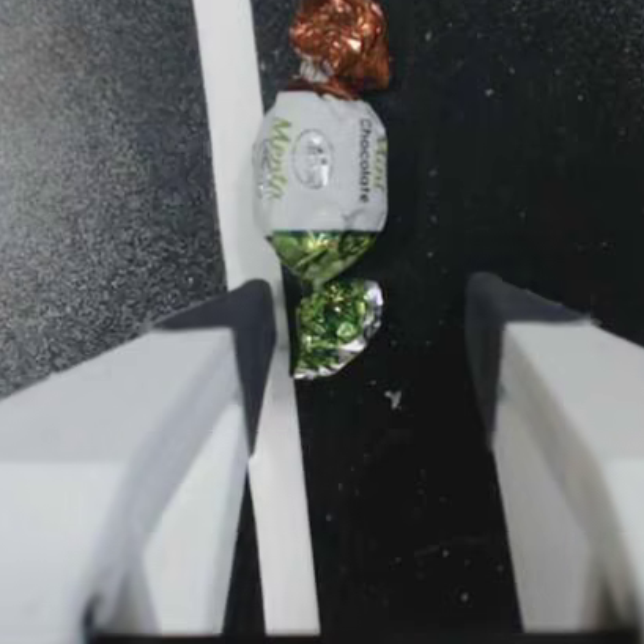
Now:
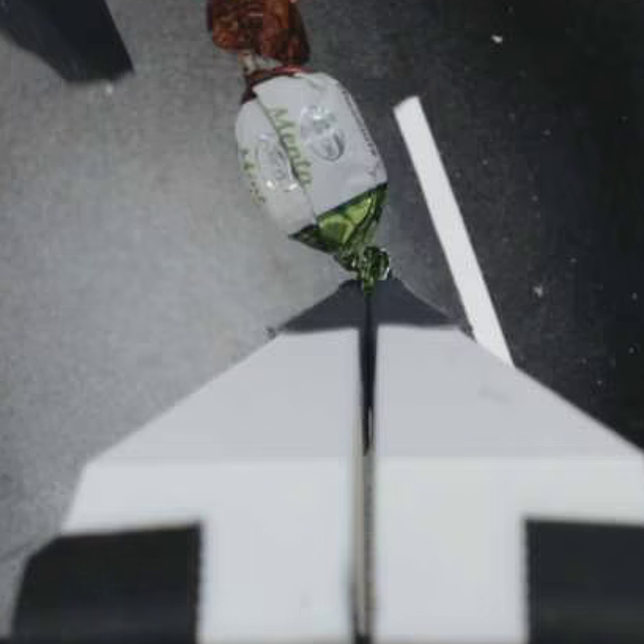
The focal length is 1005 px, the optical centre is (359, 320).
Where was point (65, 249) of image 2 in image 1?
out of view
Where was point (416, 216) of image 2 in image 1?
[195, 211]
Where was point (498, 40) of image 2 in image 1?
out of view
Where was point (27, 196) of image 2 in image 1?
out of view
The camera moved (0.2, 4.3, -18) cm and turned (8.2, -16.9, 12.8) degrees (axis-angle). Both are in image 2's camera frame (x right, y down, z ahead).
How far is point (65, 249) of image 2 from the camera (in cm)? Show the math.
Same point in image 1: out of view, so can't triangulate
Depth by eye ~ 39.8 cm
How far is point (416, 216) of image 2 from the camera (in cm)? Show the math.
Same point in image 1: (195, 211)
Lens distortion: small
Corrected for the turn = (195, 211) rotated by (-8.2, 16.9, -12.8) degrees = (488, 361)
Shift in y = 361 - 216 = 145 px
Pixels from centre = 361 - 320 = 41 px
Depth = (focal length * move down - pixels from centre * move ahead) / shift = (1005 * 4.3 - 41 * (-18)) / 145 = (4321.5 - (-738)) / 145 = 5059.5 / 145 = 34.9 cm
